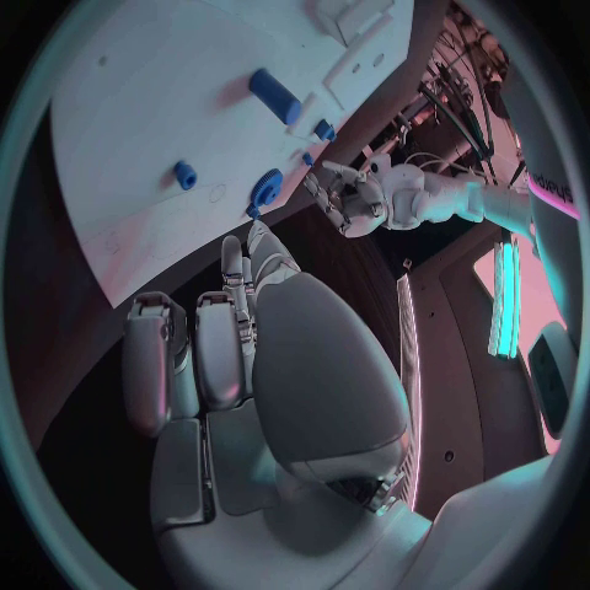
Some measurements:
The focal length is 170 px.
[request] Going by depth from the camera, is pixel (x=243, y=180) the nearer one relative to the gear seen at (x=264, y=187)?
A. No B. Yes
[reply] B
